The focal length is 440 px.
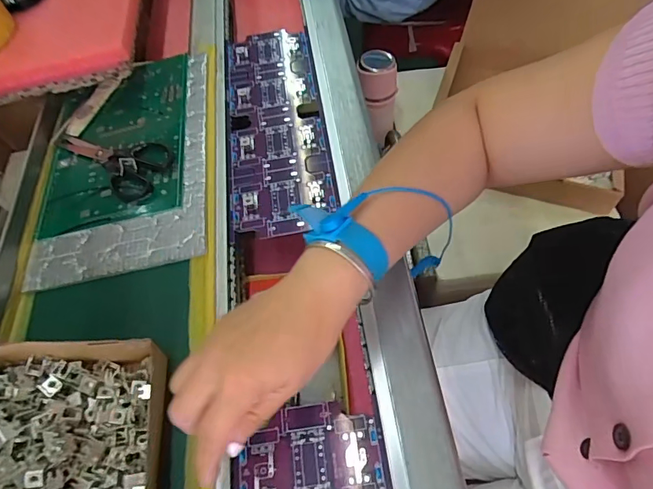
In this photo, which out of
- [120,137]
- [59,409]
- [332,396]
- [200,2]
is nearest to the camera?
[59,409]

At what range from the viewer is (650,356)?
0.25m

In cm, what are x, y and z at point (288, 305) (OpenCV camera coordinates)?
(-2.3, 3.7, 26.9)

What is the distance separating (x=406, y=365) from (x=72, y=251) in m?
0.33

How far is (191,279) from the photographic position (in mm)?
399

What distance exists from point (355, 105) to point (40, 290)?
14.49 inches

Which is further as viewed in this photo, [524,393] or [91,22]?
[91,22]

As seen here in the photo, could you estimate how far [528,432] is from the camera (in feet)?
1.40

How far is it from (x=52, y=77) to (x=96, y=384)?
14.66 inches

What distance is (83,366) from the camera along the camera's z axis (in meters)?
0.34

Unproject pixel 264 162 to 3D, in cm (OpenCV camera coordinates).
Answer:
(-6.7, -8.9, 47.6)

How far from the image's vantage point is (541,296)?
0.42m

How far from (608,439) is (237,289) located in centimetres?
30.1

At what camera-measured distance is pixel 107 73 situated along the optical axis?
512mm

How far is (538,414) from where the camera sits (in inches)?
16.01

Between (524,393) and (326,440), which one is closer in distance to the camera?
(326,440)

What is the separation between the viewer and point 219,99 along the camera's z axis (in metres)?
0.53

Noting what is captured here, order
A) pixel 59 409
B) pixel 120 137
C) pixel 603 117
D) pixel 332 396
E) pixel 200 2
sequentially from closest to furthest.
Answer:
pixel 603 117 → pixel 59 409 → pixel 332 396 → pixel 120 137 → pixel 200 2

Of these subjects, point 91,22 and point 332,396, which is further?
point 91,22

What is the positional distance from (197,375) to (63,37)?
1.546 ft

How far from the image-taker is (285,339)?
0.26m

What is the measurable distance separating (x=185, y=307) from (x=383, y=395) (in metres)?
0.19

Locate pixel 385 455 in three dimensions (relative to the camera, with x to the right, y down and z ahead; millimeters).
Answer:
(43, 152, 317)
